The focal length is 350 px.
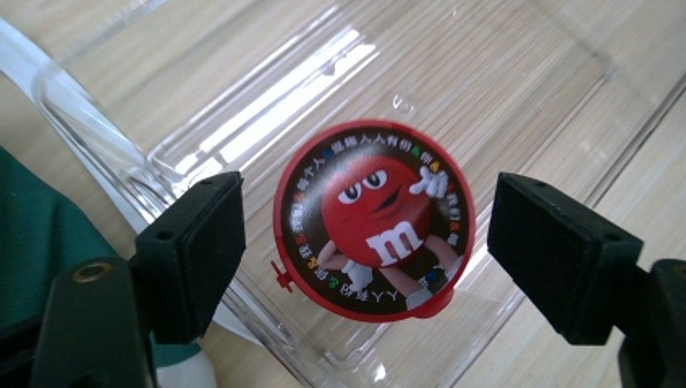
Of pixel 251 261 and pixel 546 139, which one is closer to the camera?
pixel 251 261

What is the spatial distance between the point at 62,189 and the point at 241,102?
10.1 centimetres

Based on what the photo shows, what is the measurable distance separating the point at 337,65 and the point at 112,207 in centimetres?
14.5

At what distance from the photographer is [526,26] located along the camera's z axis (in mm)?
228

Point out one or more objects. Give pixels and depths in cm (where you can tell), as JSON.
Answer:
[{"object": "round red candy tub", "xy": [372, 222], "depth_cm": 10.1}, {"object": "clear plastic tray", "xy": [486, 80]}]

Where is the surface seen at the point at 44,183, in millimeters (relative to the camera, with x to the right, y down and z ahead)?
(-145, -5, 169)

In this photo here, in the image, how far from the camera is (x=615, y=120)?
22.1 centimetres

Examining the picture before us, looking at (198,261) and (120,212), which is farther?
(120,212)

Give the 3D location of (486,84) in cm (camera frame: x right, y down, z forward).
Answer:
(8.8, -6.8, 21.6)

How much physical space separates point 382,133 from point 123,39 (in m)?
0.182

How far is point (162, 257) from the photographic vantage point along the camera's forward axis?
68mm

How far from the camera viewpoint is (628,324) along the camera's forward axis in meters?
0.067

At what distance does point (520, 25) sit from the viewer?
0.748 feet

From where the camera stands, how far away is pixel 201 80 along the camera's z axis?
0.652ft

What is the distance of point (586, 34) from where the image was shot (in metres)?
0.232

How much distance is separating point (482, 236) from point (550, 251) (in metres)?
0.121

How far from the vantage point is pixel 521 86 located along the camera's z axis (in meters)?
0.218

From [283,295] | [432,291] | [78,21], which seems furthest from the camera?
[78,21]
